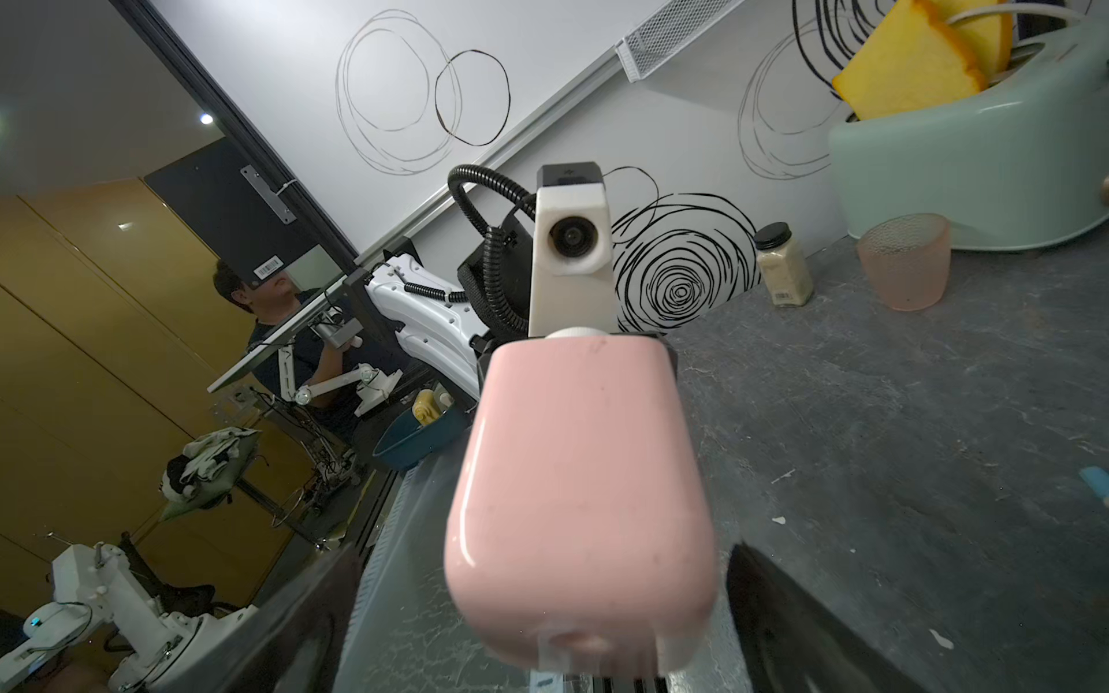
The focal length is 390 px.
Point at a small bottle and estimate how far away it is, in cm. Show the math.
Location: (780, 258)
Edge pixels: (768, 225), (797, 305)
Size in the image = sqrt((797 - 768)^2 + (305 - 225)^2) = 85 px
Actual size ≈ 11.2 cm
Distance = focal length * actual size / size in the image = 390 * 11.2 / 85 = 51.4 cm
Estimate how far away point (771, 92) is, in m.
0.58
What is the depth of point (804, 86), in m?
0.57
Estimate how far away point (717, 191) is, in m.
0.64
